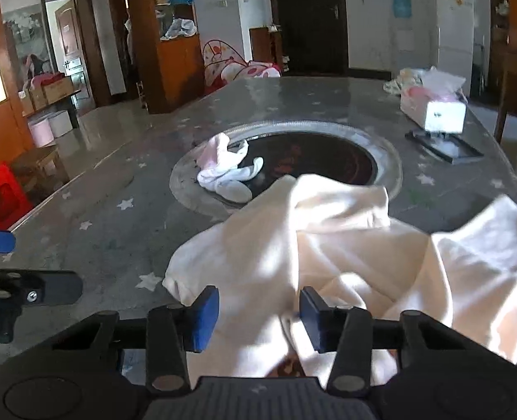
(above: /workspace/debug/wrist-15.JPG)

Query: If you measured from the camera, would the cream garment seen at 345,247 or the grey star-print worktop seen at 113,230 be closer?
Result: cream garment
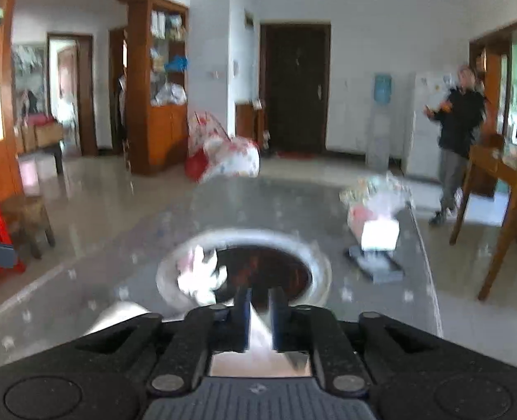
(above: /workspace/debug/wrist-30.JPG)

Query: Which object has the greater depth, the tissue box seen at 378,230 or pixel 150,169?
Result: pixel 150,169
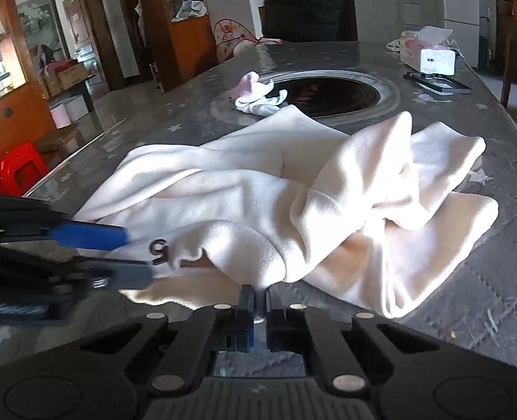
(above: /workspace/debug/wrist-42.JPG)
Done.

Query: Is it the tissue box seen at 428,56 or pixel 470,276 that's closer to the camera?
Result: pixel 470,276
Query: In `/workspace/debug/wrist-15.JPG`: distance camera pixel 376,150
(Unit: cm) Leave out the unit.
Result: 42
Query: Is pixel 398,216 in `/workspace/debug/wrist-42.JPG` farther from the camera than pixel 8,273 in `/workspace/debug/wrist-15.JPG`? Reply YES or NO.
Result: YES
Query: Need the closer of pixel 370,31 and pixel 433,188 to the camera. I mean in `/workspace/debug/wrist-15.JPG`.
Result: pixel 433,188
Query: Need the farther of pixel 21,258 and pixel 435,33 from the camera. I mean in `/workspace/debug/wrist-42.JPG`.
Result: pixel 435,33
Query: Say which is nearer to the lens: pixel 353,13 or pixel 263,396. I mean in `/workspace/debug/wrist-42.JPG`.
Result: pixel 263,396
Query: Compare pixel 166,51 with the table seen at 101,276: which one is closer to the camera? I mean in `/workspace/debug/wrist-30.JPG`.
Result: table seen at 101,276
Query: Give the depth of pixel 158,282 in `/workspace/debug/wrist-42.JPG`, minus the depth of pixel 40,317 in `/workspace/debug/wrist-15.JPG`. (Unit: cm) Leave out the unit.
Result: -4
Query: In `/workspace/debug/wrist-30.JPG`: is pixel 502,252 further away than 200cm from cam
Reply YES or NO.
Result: NO
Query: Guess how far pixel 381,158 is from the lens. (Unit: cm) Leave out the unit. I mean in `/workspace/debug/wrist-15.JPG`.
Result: 40
